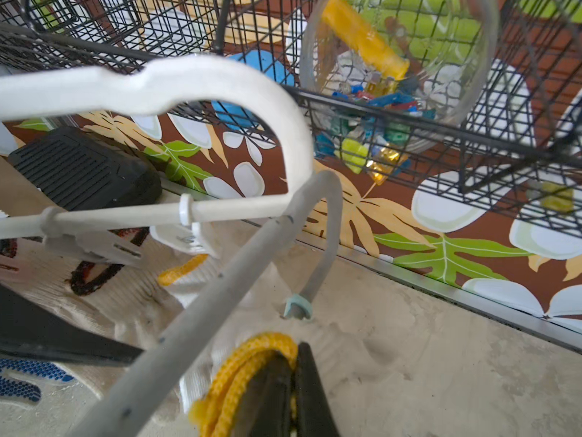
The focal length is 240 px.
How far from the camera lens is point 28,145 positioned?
0.479m

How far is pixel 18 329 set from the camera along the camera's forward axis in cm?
8.1

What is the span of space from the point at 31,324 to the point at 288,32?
10.49 inches

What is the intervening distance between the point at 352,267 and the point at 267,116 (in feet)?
1.139

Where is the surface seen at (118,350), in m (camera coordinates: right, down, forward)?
(-0.069, 0.049, 0.097)

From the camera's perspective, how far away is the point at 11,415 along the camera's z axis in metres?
0.299

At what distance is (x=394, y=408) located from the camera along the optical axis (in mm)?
296

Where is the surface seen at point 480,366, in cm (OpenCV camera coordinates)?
(24.8, 18.1, 31.9)

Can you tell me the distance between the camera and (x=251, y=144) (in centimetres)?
37.3

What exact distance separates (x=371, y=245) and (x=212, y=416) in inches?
14.98

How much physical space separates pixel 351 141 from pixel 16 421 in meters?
0.480

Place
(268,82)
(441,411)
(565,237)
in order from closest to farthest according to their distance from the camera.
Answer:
(268,82), (565,237), (441,411)

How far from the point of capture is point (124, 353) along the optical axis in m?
0.099

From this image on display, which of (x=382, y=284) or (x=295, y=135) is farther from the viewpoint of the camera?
(x=382, y=284)

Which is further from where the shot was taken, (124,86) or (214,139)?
(214,139)

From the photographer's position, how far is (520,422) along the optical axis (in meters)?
0.285

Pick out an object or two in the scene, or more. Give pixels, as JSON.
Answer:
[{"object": "dark-trimmed glove", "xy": [95, 272]}, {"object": "white hanger", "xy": [170, 86]}]

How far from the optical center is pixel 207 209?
10.4cm
